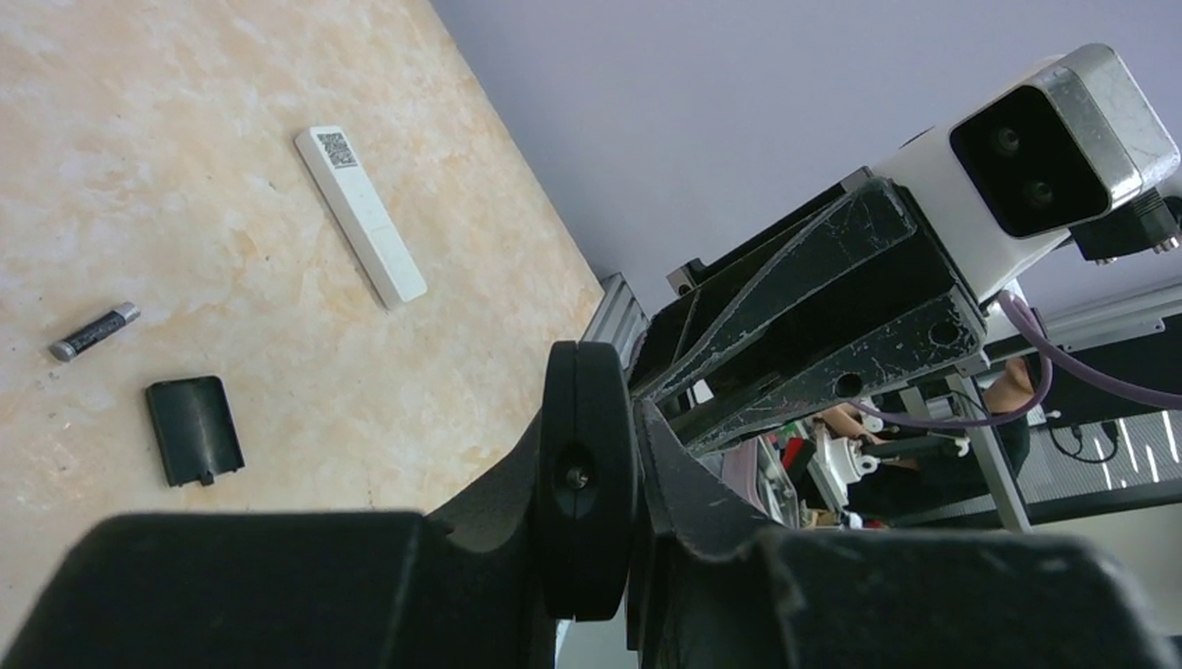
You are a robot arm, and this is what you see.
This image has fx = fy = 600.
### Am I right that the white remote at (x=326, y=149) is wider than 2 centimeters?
yep

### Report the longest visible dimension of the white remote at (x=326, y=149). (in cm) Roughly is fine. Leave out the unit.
15

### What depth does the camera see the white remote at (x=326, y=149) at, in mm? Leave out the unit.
458

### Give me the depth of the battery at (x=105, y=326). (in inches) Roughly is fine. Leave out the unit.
12

